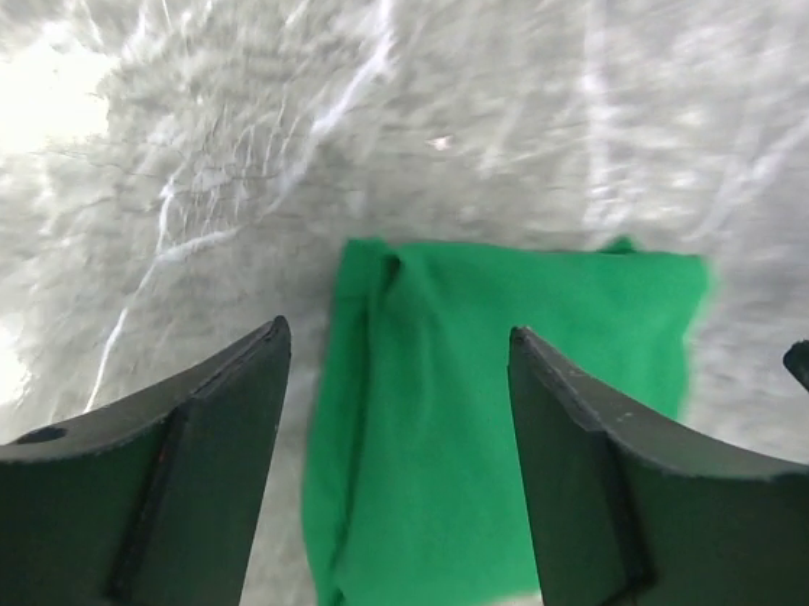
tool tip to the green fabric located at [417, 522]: 0.118m
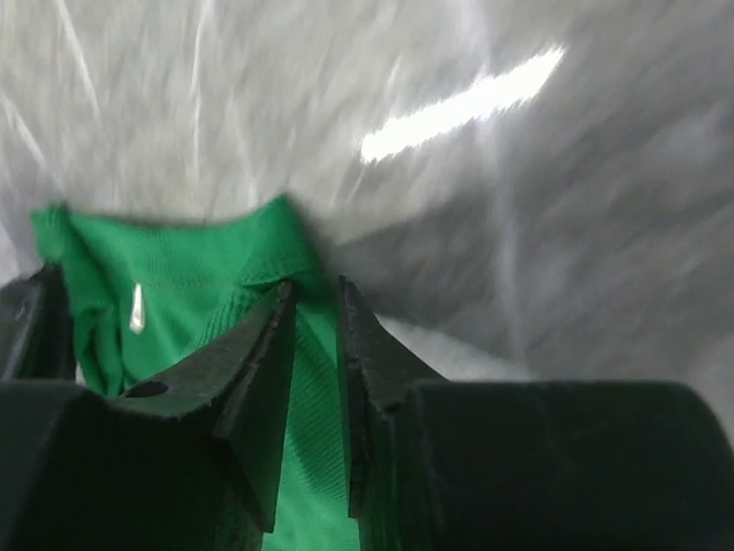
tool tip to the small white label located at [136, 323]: 0.114m
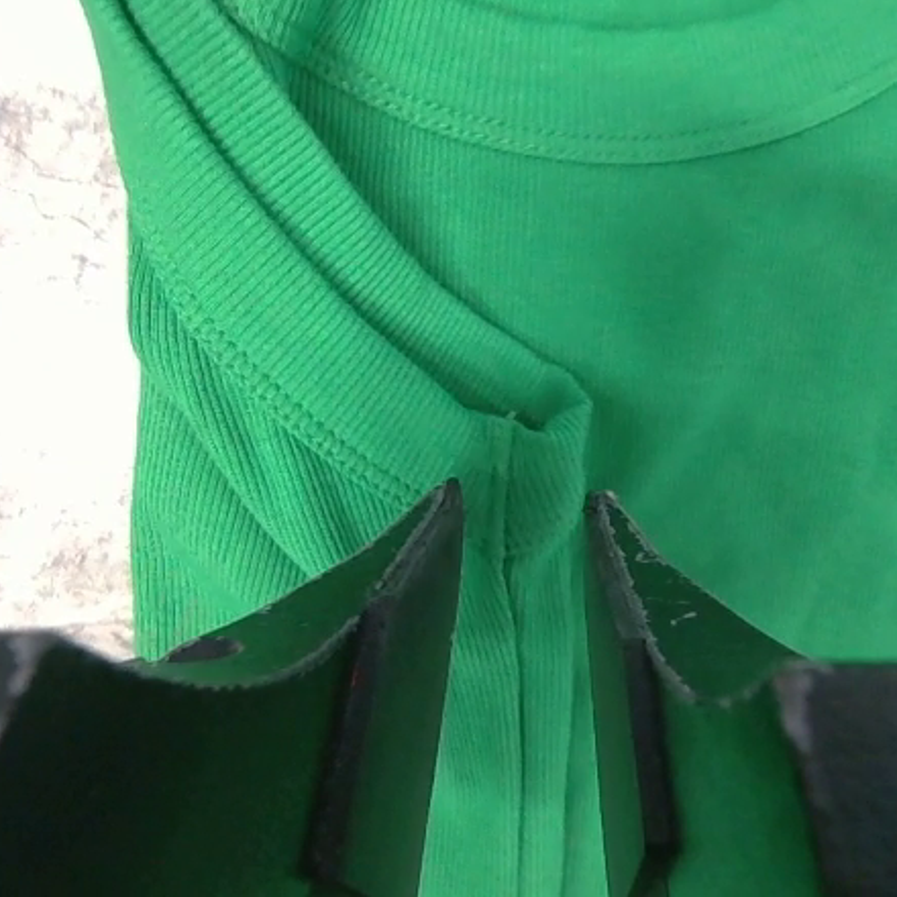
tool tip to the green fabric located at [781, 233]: 0.076m
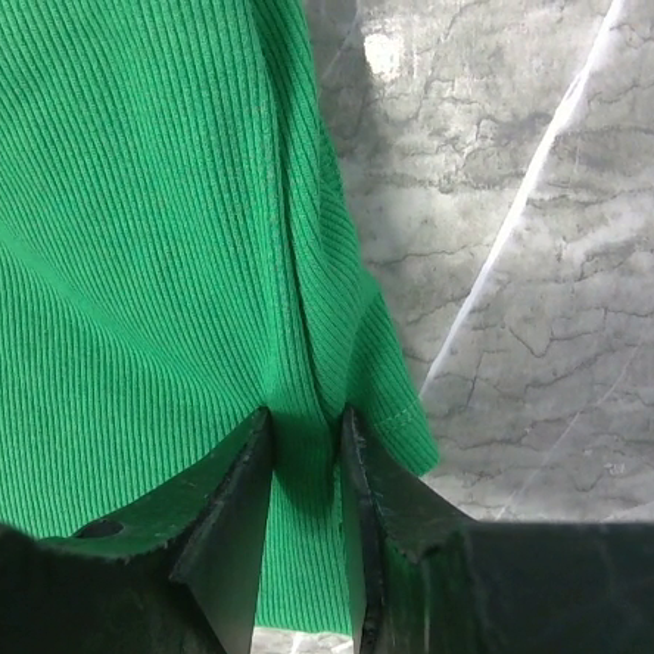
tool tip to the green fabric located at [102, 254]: 0.064m
